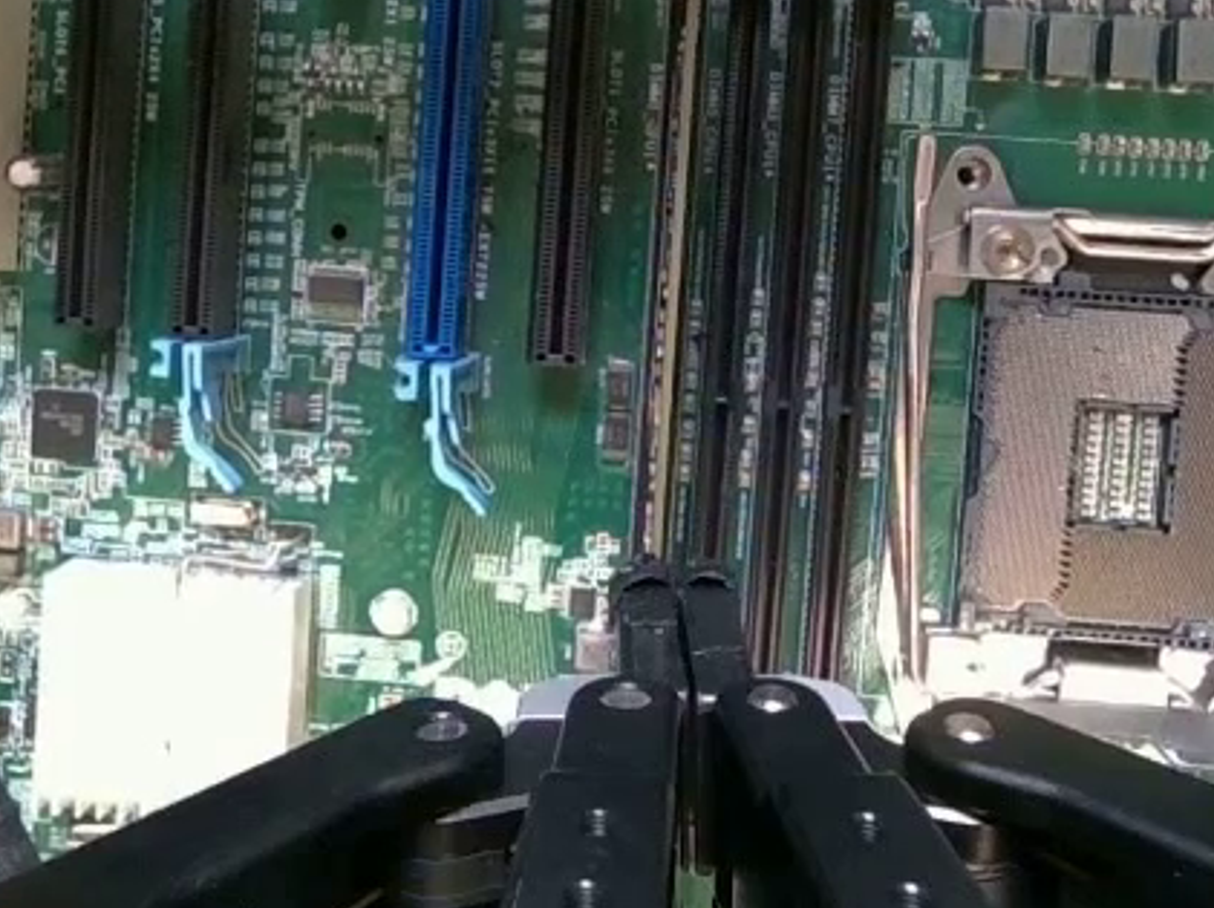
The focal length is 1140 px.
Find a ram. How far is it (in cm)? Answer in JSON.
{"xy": [676, 217], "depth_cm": 19.2}
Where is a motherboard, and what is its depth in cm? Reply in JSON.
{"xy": [356, 188], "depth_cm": 19.8}
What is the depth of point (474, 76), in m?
0.19
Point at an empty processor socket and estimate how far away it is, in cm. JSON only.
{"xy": [1120, 451], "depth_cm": 18.9}
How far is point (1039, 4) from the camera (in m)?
0.19
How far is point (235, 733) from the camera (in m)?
0.19
